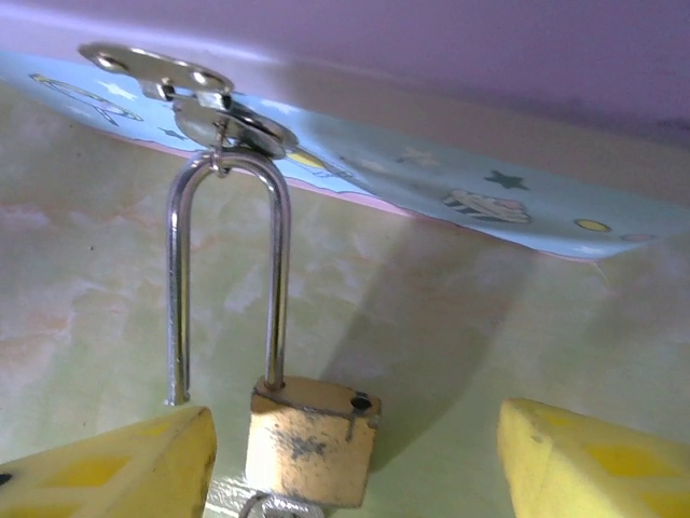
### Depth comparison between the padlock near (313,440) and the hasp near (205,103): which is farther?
padlock

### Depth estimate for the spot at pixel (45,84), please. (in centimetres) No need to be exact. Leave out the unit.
9

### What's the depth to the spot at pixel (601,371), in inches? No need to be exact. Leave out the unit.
4

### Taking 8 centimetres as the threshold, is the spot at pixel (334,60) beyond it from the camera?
no

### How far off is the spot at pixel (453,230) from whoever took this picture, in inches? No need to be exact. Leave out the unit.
4

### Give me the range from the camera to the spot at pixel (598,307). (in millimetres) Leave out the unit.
102

